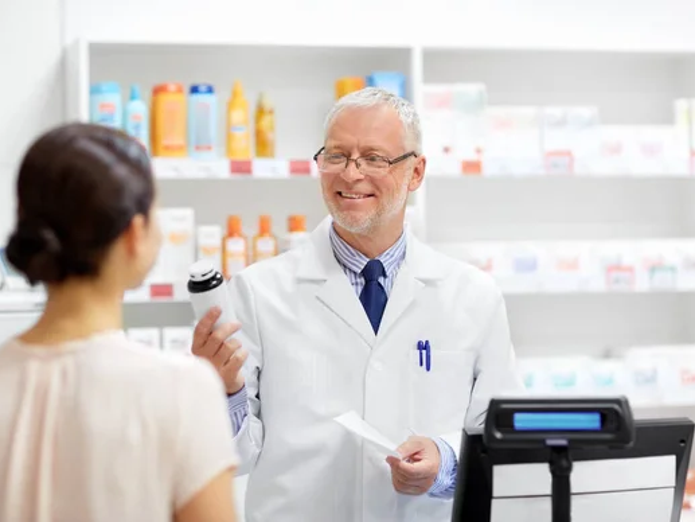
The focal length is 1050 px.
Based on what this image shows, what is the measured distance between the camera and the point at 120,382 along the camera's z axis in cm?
120

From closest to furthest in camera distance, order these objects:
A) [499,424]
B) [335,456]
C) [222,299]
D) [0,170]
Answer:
[499,424]
[222,299]
[335,456]
[0,170]

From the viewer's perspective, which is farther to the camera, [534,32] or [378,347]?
[534,32]

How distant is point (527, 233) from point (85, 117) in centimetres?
185

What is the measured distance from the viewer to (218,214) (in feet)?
13.3

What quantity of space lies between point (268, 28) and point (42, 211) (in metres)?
3.04

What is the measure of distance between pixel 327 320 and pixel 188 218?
4.68 feet

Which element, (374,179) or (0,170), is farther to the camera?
(0,170)

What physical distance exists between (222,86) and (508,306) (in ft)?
4.85

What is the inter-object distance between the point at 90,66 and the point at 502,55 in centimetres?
164

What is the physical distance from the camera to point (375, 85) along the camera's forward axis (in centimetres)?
382

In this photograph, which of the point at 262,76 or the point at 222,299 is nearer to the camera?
the point at 222,299

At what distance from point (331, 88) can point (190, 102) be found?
2.14 feet

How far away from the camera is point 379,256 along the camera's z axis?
8.09 ft

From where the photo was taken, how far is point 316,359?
7.80 ft

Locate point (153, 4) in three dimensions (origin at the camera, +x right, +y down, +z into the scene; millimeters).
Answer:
(-744, -984, 4018)

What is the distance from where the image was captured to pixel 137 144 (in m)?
1.27

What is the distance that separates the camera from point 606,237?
4.44 metres

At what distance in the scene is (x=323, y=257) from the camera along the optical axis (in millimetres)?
2464

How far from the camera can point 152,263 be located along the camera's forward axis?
128 centimetres

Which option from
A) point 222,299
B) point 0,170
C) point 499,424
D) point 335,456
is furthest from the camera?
point 0,170

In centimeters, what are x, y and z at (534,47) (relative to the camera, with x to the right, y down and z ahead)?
(72, -82, 407)

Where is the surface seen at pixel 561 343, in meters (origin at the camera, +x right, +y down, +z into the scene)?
(0.90, 0.35, 4.42)
